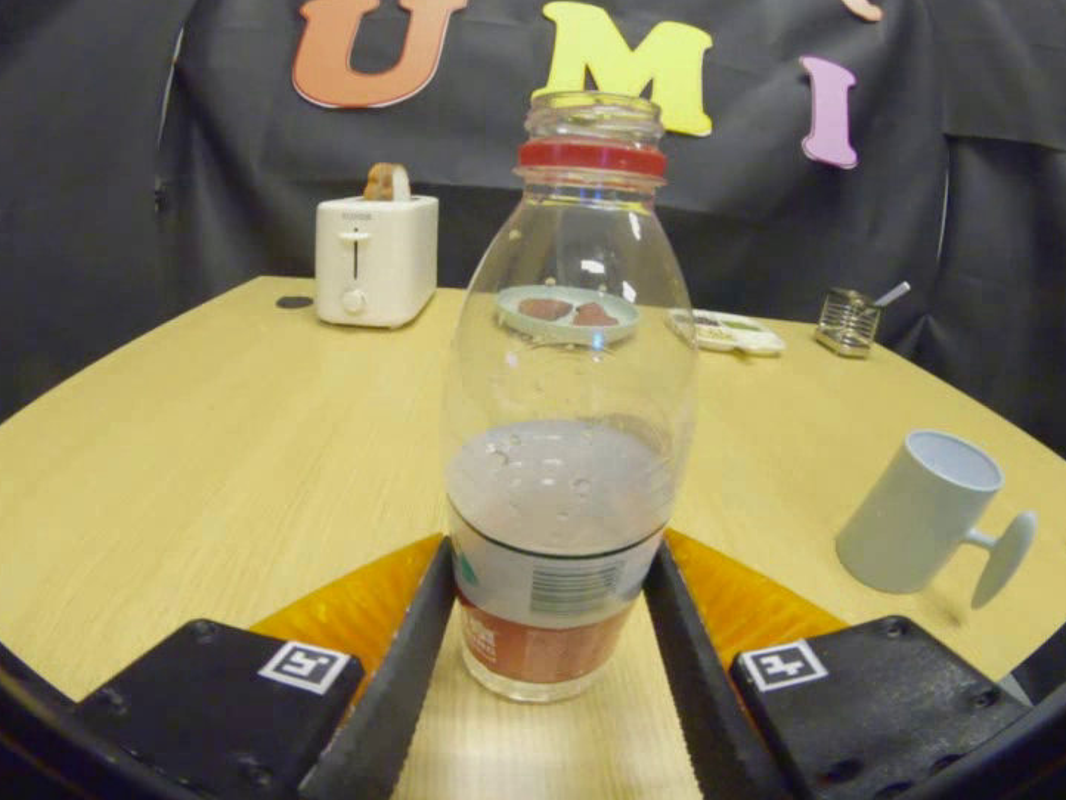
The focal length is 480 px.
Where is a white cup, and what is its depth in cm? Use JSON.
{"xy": [910, 526], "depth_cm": 20.5}
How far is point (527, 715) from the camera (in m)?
0.142
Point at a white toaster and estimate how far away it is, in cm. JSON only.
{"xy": [372, 230], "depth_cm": 49.3}
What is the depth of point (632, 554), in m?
0.111
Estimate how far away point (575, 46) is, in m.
0.699
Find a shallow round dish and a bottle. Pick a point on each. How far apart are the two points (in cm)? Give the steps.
Shallow round dish: pixel (542, 329), depth ≈ 9.3 cm
Bottle: pixel (569, 411), depth ≈ 9.5 cm
Difference in the image plane ≈ 1.9 cm
Depth difference = 9.5 - 9.3 = 0.2 cm
Total distance = √(difference in the image plane² + depth difference²) = √(1.9² + 0.2²) = 1.9 cm
